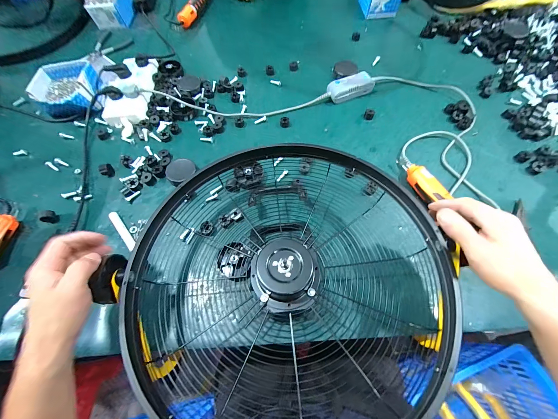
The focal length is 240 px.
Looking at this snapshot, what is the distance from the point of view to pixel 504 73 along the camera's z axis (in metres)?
0.66

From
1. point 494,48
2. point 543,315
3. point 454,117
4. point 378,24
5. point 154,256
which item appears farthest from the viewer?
point 378,24

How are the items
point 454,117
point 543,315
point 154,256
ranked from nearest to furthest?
1. point 543,315
2. point 154,256
3. point 454,117

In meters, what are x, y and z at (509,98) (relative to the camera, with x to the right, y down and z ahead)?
(0.605, -0.290, 0.627)

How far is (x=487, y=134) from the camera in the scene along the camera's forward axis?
0.58 metres

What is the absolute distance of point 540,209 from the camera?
1.633ft

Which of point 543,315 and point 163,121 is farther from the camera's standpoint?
point 163,121

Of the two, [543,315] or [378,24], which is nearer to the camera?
[543,315]

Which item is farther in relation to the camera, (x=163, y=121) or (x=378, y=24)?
(x=378, y=24)

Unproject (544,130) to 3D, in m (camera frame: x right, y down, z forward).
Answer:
(0.627, -0.186, 0.563)

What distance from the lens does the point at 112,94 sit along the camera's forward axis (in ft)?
1.96

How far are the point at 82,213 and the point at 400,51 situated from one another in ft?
3.11

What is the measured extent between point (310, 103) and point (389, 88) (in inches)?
8.79

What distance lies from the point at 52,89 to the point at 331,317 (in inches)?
34.94

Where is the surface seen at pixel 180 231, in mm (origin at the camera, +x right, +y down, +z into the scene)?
(-180, 39, 437)

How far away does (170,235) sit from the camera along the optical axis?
420mm

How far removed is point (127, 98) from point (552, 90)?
3.615 ft

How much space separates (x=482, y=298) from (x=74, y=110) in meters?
0.97

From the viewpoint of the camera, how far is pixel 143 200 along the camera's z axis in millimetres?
529

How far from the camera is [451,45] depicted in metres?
0.73

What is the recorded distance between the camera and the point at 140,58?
2.145 feet

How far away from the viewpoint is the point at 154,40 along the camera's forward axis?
2.504ft

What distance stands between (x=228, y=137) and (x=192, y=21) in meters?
0.51
